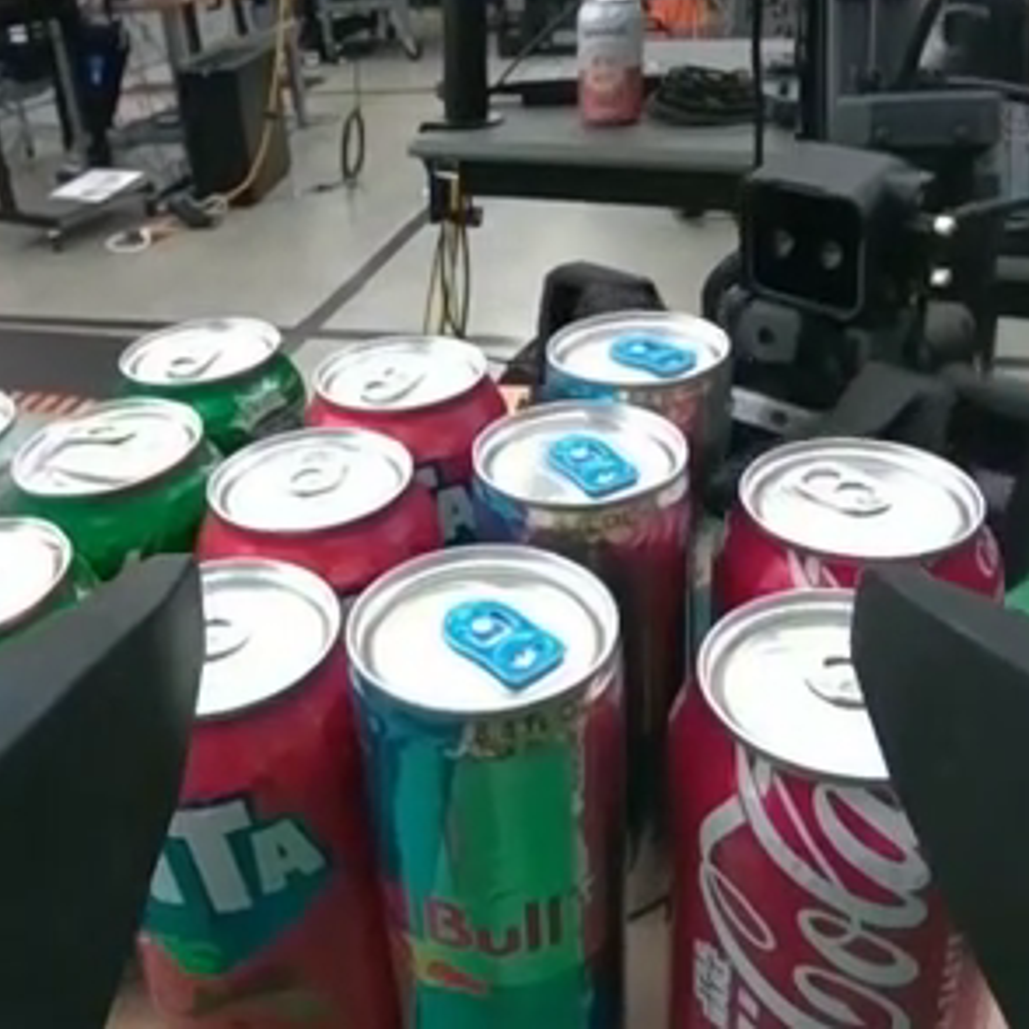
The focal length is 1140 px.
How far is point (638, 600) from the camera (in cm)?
26.1
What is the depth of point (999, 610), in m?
0.091
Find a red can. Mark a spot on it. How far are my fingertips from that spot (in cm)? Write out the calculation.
Where the fingertips would meet: pixel (531, 608), depth: about 11.0 cm
Red can: pixel (320, 502), depth: about 28.5 cm
Forward = object depth - fingertip depth = 28.5 - 11.0 = 17.5 cm
Right of the fingertips: about -3.7 cm
Down from the fingertips: about 0.4 cm
Total distance = sqrt(forward^2 + right^2 + down^2) = sqrt(17.5^2 + (-3.7)^2 + 0.4^2) = 17.9 cm
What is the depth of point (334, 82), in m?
5.646
